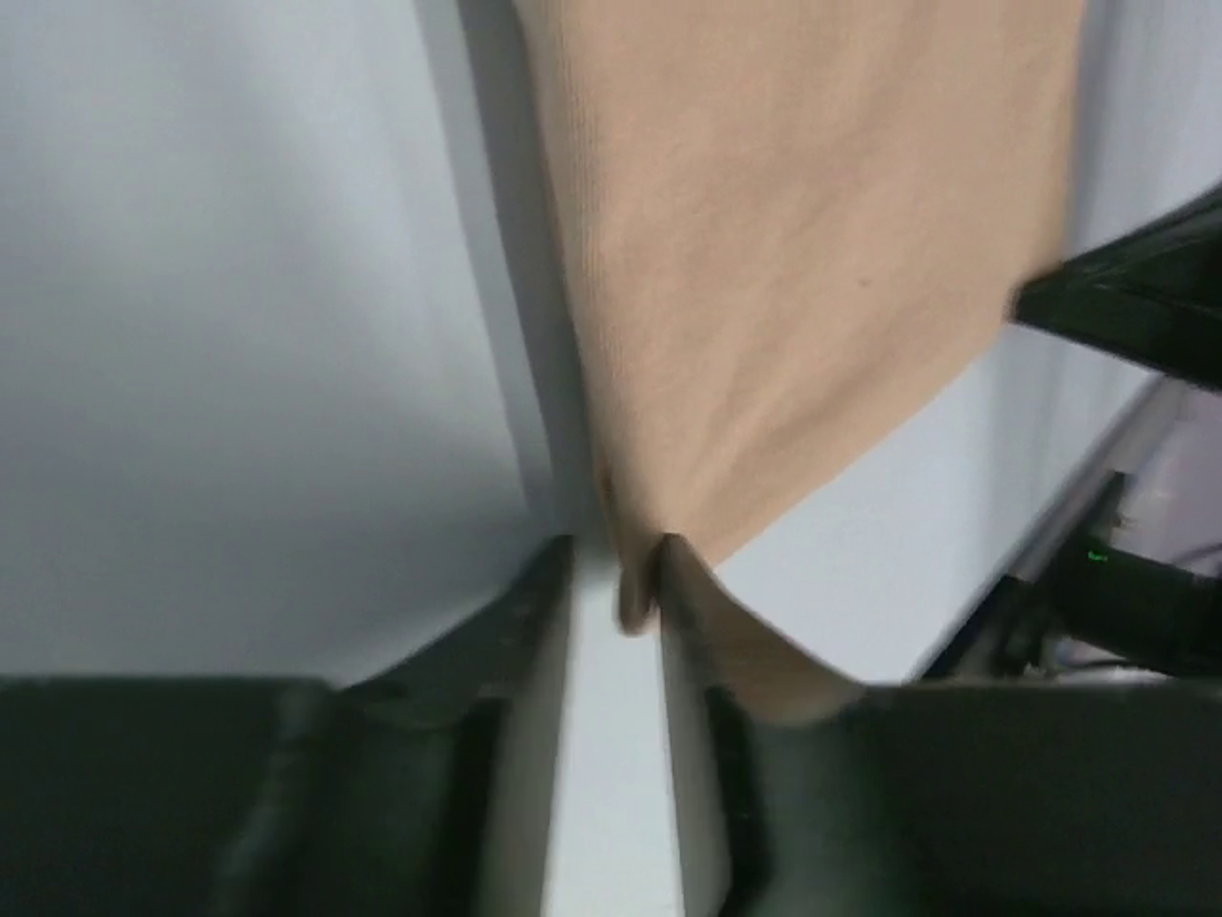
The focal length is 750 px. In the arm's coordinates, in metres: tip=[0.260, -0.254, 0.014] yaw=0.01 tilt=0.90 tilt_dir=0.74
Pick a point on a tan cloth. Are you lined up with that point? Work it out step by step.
Tan cloth: at (808, 191)
Where the gripper would land if lowered straight down: (601, 550)
Offset right in the picture ~ 0.065 m
Offset up in the picture ~ 0.069 m
Picture right, in the arm's axes = (cos(yaw), sin(yaw)) = (cos(0.01), sin(0.01)) = (1.000, 0.010)
Picture up, in the arm's axes = (-sin(yaw), cos(yaw)) = (-0.010, 1.000)
Move = offset right * picture right + offset up * picture up = 0.065 * (1.000, 0.010) + 0.069 * (-0.010, 1.000) = (0.064, 0.070) m
New position = tip + move = (0.260, -0.254) + (0.064, 0.070) = (0.324, -0.184) m
Distance to move = sqrt(0.064**2 + 0.070**2) = 0.095 m
Lined up (within 0.02 m)? 0.095 >= 0.02, so no
